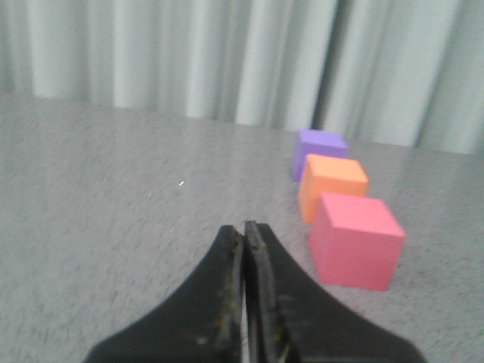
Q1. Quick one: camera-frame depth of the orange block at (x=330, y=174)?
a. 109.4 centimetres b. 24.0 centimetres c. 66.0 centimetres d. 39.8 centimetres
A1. d

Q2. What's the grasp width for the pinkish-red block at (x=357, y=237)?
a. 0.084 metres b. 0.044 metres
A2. a

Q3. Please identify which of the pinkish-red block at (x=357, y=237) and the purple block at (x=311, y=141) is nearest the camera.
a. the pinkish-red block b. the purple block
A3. a

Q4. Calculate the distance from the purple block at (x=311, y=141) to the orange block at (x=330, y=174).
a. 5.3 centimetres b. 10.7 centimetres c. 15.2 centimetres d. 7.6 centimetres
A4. b

